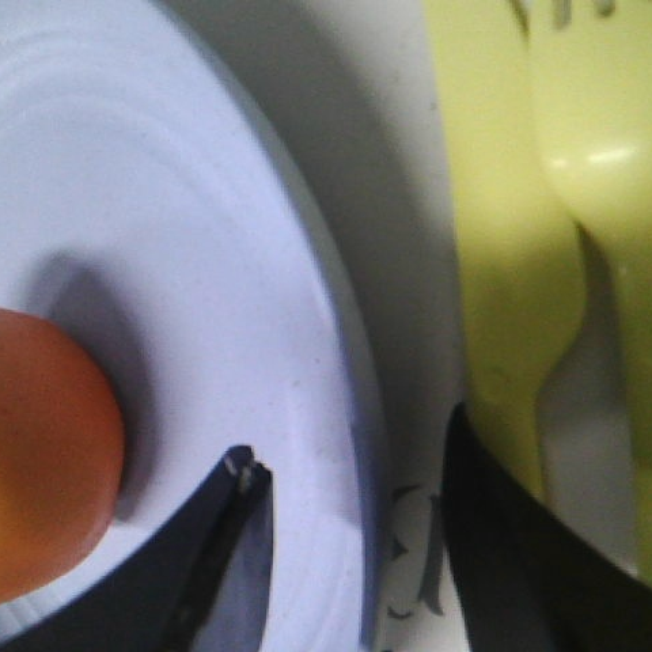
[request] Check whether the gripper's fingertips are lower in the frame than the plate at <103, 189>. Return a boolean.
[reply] True.
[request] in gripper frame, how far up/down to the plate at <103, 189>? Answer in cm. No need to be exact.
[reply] Up: 4cm.
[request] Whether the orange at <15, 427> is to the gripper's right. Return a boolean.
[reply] False
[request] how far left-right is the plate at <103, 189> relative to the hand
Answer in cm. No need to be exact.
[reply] Left: 6cm.
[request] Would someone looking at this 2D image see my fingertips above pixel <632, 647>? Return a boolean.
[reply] True.
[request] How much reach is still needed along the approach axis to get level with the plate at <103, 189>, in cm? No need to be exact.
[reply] 7cm.
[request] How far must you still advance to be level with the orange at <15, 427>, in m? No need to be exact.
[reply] 0.03m.
